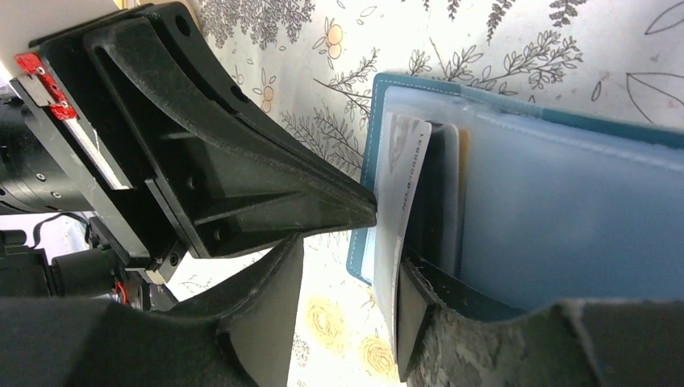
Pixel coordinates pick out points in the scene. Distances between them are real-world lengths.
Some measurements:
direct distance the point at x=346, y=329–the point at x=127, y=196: 0.132 m
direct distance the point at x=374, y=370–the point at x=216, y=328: 0.162 m
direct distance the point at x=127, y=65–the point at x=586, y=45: 0.144 m
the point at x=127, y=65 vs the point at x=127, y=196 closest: the point at x=127, y=65
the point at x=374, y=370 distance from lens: 0.191 m
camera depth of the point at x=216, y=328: 0.053 m
